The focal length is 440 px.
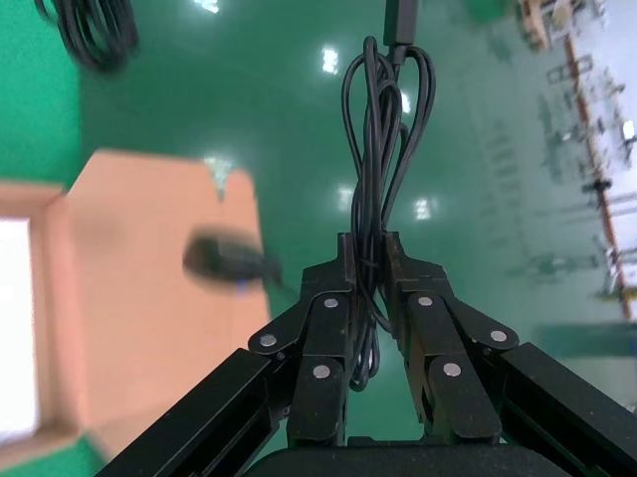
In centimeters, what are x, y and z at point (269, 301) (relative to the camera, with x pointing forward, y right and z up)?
(57.8, -6.4, -8.4)

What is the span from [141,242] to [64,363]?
0.444 feet

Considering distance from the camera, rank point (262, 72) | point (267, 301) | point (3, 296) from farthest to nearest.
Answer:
point (262, 72) > point (267, 301) > point (3, 296)

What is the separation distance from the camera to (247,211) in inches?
22.68

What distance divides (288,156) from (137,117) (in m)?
0.26

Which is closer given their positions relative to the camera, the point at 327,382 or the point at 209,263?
the point at 327,382

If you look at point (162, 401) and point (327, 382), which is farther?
point (162, 401)

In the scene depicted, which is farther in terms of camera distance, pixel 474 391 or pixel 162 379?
pixel 162 379

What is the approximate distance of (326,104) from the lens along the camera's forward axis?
87.5 cm

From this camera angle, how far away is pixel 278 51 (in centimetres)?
79.6

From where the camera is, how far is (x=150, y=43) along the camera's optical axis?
0.60m

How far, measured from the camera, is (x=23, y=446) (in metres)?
0.40

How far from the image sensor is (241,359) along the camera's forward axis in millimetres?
95

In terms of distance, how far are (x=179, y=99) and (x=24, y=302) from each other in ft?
1.08

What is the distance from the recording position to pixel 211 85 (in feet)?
2.18

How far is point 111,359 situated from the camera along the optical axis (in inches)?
17.06

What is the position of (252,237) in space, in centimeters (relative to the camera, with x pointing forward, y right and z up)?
(57.7, -8.6, 0.2)

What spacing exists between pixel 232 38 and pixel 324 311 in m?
0.71

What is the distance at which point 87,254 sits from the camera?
0.43 metres

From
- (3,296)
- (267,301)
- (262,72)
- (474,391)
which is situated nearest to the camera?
(474,391)

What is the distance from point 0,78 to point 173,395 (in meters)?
0.37

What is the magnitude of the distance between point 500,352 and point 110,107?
1.855ft

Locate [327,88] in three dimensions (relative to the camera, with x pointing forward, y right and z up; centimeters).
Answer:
(89.1, 2.0, 30.6)
